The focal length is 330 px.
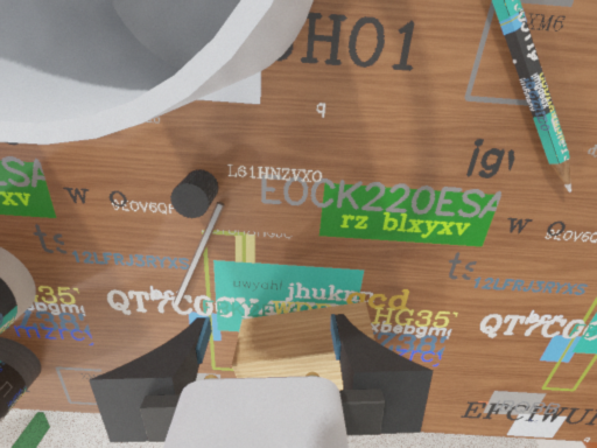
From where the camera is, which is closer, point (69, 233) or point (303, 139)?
point (303, 139)

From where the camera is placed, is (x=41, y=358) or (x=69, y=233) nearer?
(x=69, y=233)

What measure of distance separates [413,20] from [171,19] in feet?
0.326

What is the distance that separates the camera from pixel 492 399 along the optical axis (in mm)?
246

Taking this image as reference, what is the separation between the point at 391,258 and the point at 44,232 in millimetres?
197

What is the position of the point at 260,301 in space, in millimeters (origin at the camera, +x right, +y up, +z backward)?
(-24, -48, -208)

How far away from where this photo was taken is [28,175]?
0.172 meters

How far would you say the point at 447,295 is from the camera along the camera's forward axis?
0.203 metres

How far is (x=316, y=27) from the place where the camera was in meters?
0.140

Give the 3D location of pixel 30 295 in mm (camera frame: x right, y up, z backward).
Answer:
(-163, -44, -203)

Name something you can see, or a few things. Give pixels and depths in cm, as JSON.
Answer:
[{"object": "cap", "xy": [195, 194], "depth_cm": 15.3}, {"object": "pencil", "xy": [534, 85], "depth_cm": 14.1}, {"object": "block", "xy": [294, 343], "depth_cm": 18.7}]

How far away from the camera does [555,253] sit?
0.619ft

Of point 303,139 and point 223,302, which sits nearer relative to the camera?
point 303,139

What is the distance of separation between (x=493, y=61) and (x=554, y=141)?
46mm

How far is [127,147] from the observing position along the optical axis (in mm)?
165

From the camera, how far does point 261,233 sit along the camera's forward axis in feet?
0.610

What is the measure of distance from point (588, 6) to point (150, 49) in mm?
181

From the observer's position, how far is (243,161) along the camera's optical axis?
16.7 cm
